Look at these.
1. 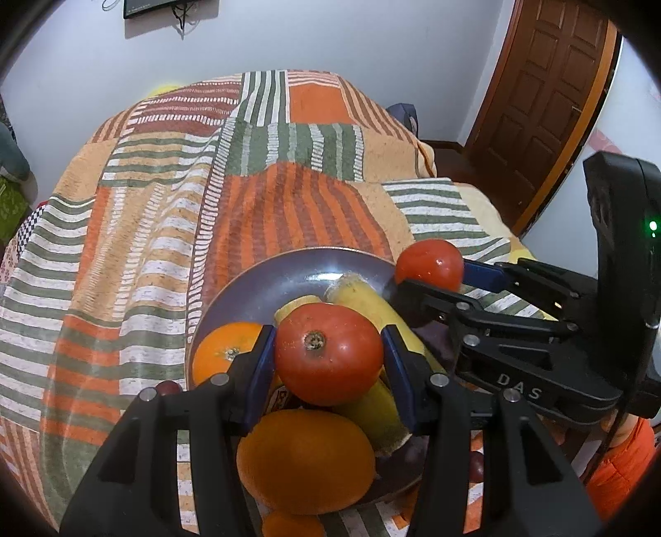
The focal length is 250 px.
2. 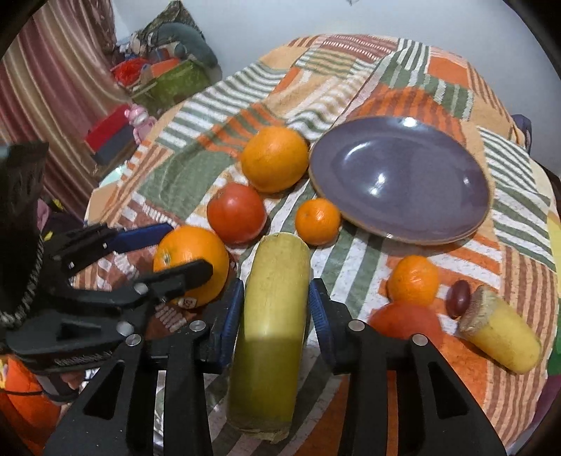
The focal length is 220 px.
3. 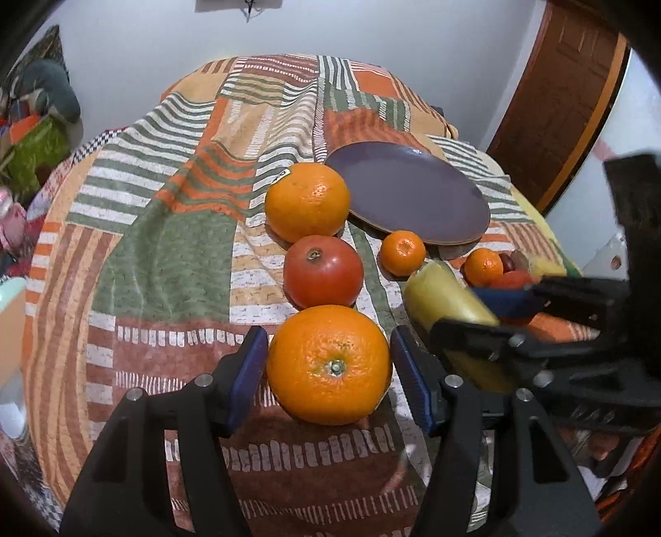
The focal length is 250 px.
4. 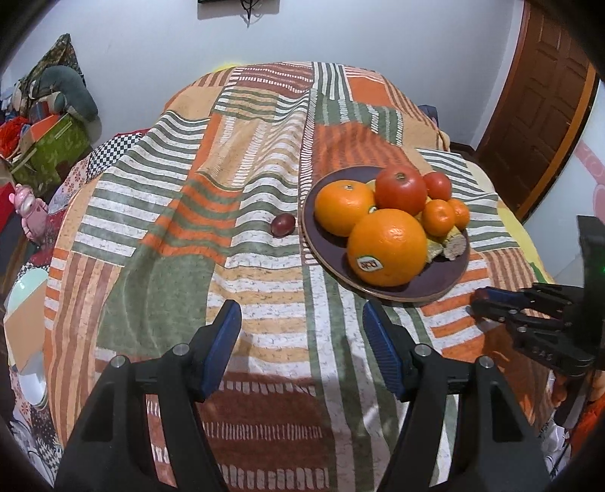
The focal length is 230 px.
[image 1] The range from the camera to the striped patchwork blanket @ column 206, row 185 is 24.5 centimetres.
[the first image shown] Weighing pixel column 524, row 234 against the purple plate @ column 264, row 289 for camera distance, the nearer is the purple plate @ column 264, row 289.
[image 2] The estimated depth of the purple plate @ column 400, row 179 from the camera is 17.9 centimetres.
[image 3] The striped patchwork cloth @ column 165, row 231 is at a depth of 17.0 centimetres.
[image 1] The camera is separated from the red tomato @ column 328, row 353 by 9.3 centimetres.
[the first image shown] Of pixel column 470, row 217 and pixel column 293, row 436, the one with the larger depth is pixel column 470, row 217.
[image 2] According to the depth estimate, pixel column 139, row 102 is 114.2 centimetres from the camera.
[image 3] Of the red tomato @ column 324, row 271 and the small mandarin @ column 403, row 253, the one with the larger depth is the small mandarin.
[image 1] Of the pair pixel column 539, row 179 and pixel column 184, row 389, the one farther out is pixel column 539, row 179.
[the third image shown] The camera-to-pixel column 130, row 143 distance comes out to 20.7 centimetres.
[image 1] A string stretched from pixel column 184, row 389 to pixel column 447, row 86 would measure 204.7 centimetres.
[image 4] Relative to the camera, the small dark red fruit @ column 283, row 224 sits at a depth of 22.5 centimetres.
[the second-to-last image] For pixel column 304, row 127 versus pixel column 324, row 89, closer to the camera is pixel column 304, row 127.
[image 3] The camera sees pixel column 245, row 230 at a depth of 20.2 centimetres.
